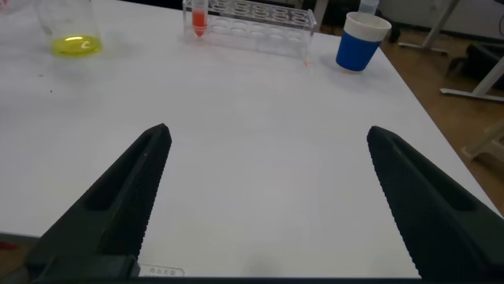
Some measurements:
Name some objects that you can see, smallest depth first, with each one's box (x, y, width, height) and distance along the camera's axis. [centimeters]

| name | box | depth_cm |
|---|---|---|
| glass beaker | [34, 0, 68, 57] | 37.9 |
| blue and white cup | [336, 12, 55, 61] | 43.8 |
| clear test tube rack | [183, 0, 134, 62] | 51.1 |

